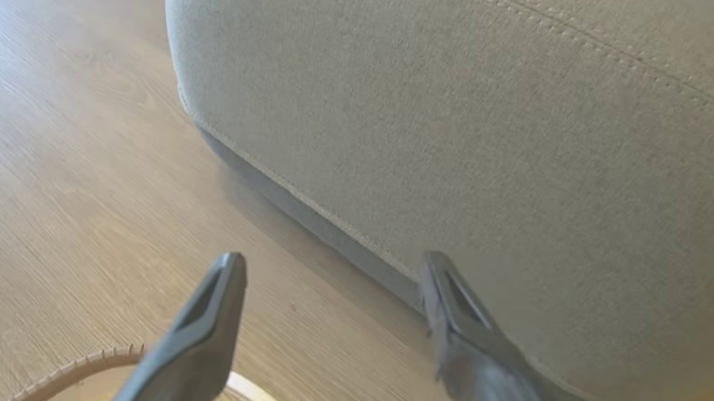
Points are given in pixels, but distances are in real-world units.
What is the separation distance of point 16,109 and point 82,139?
115 millimetres

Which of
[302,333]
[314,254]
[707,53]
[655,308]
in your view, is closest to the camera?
[707,53]

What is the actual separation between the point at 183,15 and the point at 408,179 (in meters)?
0.263

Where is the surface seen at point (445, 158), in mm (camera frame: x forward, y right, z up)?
(312, 61, 29)

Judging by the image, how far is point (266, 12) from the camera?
1.151 ft

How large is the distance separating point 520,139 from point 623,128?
55 mm

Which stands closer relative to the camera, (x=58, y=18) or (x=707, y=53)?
(x=707, y=53)

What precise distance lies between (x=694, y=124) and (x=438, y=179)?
0.150 metres

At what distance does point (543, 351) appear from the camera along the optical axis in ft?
1.125

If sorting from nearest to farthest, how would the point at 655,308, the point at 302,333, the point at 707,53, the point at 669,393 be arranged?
1. the point at 707,53
2. the point at 655,308
3. the point at 669,393
4. the point at 302,333

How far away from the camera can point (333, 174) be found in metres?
0.389

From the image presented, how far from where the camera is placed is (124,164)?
0.582 metres

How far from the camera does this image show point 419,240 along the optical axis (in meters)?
0.364

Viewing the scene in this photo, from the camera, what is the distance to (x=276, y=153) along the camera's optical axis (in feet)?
1.400

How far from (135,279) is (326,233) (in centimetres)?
21.2

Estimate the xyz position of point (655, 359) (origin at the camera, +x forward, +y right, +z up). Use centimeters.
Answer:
(29.5, 19.8, -10.6)

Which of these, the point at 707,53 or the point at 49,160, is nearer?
the point at 707,53

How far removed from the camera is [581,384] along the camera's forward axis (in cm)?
34.0

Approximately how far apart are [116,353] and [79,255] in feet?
0.877

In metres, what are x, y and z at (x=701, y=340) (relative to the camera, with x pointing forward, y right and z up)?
(0.274, 0.213, -0.086)

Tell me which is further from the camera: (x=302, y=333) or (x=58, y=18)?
(x=58, y=18)

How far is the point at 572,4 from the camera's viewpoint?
0.258m

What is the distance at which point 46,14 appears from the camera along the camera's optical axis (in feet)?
2.586
